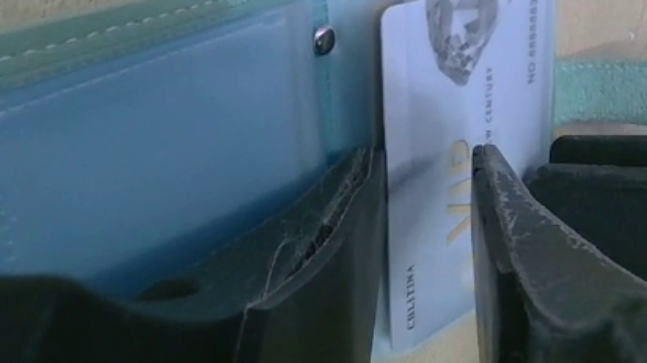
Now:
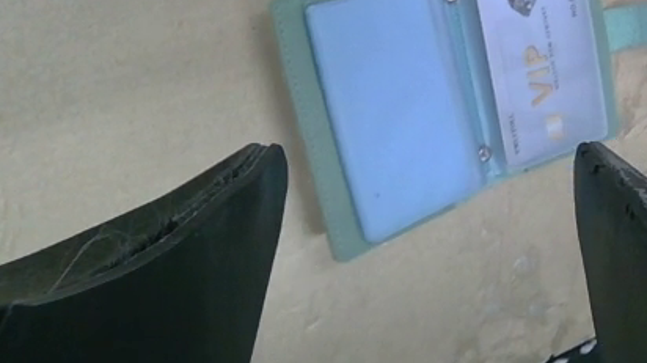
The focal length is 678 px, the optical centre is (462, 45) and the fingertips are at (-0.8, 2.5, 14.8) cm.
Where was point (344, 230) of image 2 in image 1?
out of view
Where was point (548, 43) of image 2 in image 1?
[487, 132]
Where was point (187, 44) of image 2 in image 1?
out of view
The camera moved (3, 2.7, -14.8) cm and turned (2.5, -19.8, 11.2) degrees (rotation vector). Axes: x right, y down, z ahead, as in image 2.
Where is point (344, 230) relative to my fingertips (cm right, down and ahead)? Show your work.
In image 1: out of view, so can't triangulate
Estimated depth ≈ 25.4 cm
Right of the camera = (x - centre x) × depth / focal length = (344 - 462) × 25.4 / 678 = -4.4 cm
Down from the camera = (y - centre y) × depth / focal length = (230 - 45) × 25.4 / 678 = 6.9 cm
From the fingertips = (right, down, depth) - fingertips = (-4.4, 6.9, 25.4) - (-0.8, 2.5, 14.8) = (-3.6, 4.4, 10.6) cm
If I closed now, would that point be between the fingertips? no
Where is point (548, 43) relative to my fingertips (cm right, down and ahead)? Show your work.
In image 1: (487, 132)
Lens distortion: small
With the camera's turn undone = (487, 132) rotated by (-2.5, 19.8, -11.2) degrees = (756, 139)
Disparity in x = 756 - 548 = 208 px
Pixels from centre = 756 - 462 = 294 px
Depth = (focal length × move right - pixels from centre × move ahead) / disparity = (678 × 3 - 294 × (-14.8)) / 208 = (2034 - (-4351.2)) / 208 = 6385.2 / 208 = 30.7 cm
Right of the camera = (x - centre x) × depth / focal length = (548 - 462) × 30.7 / 678 = 3.9 cm
Down from the camera = (y - centre y) × depth / focal length = (43 - 45) × 30.7 / 678 = -0.1 cm
From the fingertips = (right, down, depth) - fingertips = (3.9, -0.1, 30.7) - (-0.8, 2.5, 14.8) = (4.7, -2.6, 15.9) cm
If I closed now, would that point be between the fingertips? no
